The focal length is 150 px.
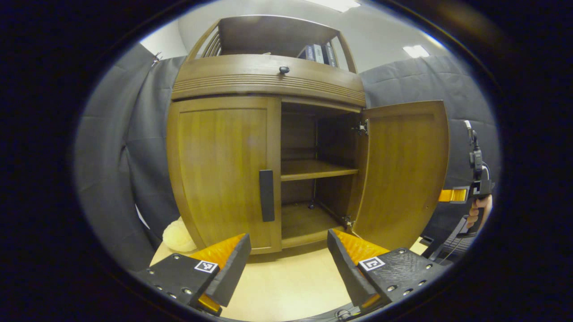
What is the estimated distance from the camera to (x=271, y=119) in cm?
33.6

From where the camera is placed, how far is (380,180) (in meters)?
0.384

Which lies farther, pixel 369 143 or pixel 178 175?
pixel 369 143

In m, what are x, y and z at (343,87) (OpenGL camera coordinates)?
(0.184, 0.274, -0.373)

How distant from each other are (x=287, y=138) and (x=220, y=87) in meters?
0.499

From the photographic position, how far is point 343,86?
1.223 feet

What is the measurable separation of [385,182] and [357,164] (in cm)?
14.0

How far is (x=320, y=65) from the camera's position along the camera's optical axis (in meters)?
0.344

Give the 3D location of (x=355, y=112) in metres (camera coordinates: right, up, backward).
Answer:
(0.256, 0.211, -0.455)

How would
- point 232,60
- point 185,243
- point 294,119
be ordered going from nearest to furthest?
1. point 232,60
2. point 185,243
3. point 294,119

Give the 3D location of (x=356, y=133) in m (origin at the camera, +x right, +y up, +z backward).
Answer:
(0.260, 0.125, -0.471)

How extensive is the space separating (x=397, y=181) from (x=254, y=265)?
2.042 ft

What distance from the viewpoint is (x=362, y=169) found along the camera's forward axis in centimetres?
45.6

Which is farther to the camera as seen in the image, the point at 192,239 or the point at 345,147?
the point at 345,147

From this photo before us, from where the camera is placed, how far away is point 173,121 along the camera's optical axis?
10.24 inches

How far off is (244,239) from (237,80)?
0.376m

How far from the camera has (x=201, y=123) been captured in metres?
0.287

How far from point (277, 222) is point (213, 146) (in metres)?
0.302

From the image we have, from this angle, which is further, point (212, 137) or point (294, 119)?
point (294, 119)

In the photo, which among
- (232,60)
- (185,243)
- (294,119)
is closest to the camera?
(232,60)

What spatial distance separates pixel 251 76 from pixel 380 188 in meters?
0.530

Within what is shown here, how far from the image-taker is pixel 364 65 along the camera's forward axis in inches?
40.72

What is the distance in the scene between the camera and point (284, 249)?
0.543 metres
